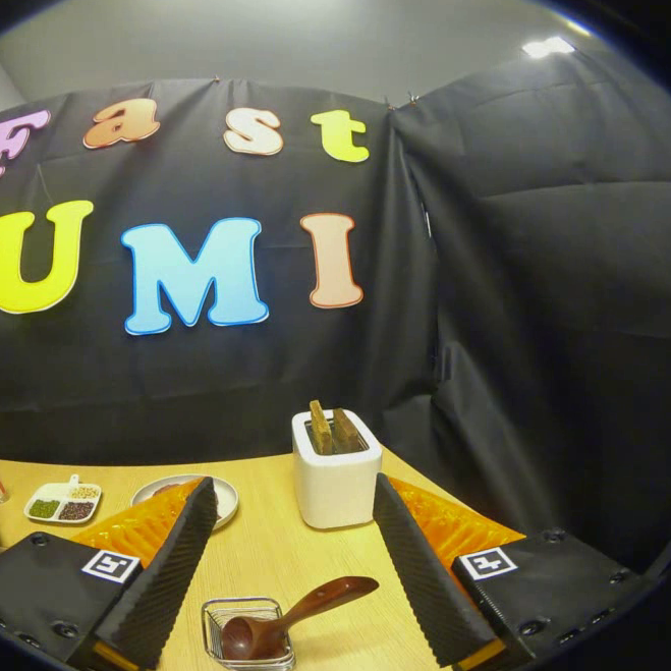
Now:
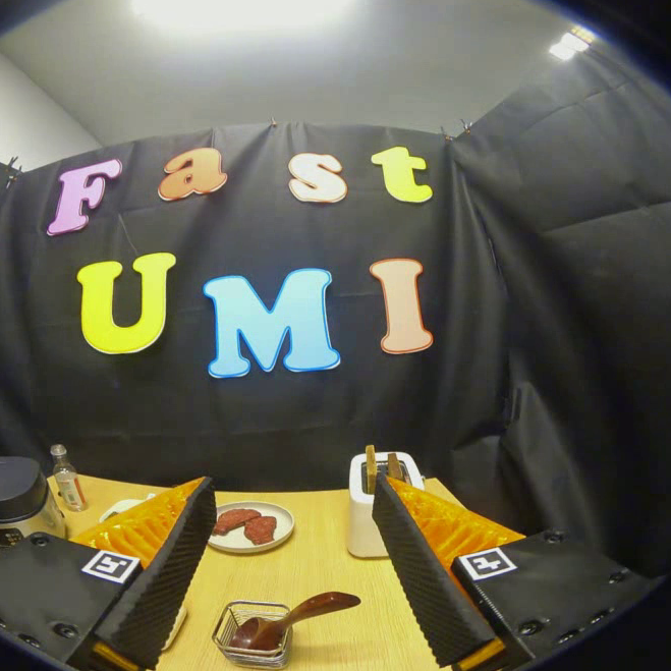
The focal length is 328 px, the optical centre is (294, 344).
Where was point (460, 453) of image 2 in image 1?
[392, 413]
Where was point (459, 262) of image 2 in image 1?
[391, 221]
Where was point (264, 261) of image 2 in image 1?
[190, 209]
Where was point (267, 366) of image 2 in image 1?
[190, 320]
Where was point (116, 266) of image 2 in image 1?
[28, 216]
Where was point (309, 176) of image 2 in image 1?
[245, 129]
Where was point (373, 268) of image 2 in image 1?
[304, 221]
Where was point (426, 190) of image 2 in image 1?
[363, 152]
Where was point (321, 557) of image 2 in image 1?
[276, 532]
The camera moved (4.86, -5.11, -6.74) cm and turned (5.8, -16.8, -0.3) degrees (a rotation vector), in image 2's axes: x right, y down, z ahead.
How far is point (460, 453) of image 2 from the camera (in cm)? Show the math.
Match in image 1: (392, 413)
Lens distortion: too large to triangulate
Depth by eye: about 88.3 cm
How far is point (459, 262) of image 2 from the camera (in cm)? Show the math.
Match in image 1: (391, 221)
Lens distortion: too large to triangulate
Depth by eye: about 91.5 cm
